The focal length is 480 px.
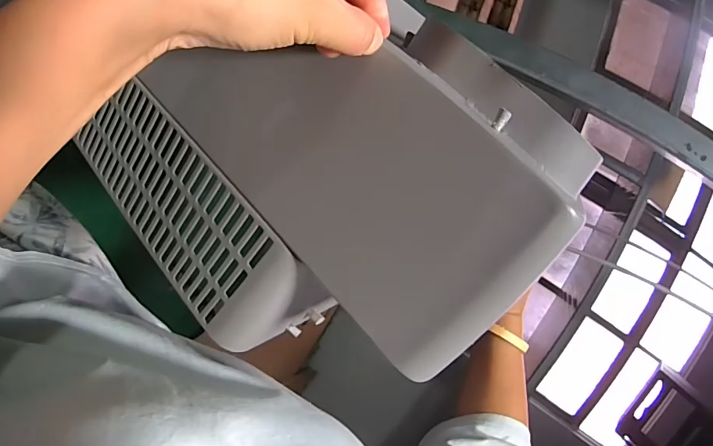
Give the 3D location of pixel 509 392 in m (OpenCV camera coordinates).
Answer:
(0.168, 0.171, 0.459)

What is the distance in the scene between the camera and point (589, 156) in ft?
0.75

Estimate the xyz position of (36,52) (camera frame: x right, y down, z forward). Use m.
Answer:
(-0.099, -0.054, 0.120)

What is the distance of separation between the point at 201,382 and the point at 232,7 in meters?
0.21

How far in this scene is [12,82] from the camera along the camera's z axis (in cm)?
11.8

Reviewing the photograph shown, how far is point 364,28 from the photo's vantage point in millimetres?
198

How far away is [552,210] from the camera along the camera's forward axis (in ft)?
0.66

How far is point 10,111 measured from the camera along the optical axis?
0.403ft

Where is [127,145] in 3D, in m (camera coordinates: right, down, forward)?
(-0.162, -0.055, 0.312)

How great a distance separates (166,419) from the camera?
0.677 ft

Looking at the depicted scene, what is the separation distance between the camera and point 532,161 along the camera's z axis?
0.732ft

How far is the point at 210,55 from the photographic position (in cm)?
26.5

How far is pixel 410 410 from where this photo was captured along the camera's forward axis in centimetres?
236.8
